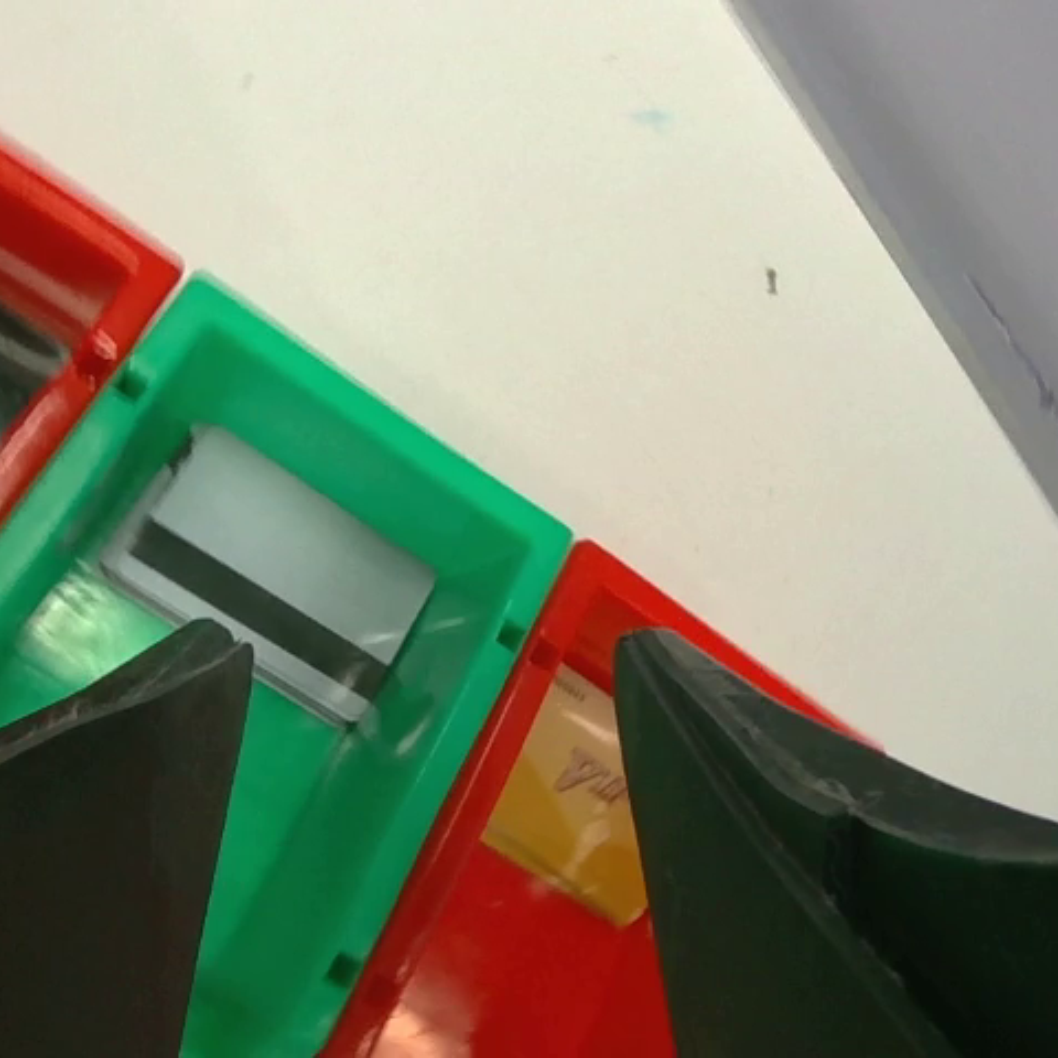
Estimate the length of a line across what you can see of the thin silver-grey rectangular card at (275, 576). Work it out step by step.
Actual size ≈ 9.0 cm
Opposite edges: (149, 490), (395, 657)
Apparent size = √((395 - 149)² + (657 - 490)²) = 297 px
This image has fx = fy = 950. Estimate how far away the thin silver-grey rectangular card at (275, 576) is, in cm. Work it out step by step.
Depth = focal length × actual size / apparent size = 950 × 9.0 / 297 = 28.8 cm
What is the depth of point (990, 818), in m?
0.071
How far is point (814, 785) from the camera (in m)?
0.080
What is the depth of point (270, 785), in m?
0.289
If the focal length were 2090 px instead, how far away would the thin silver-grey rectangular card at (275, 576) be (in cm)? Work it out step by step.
Depth = focal length × actual size / apparent size = 2090 × 9.0 / 297 = 63.3 cm
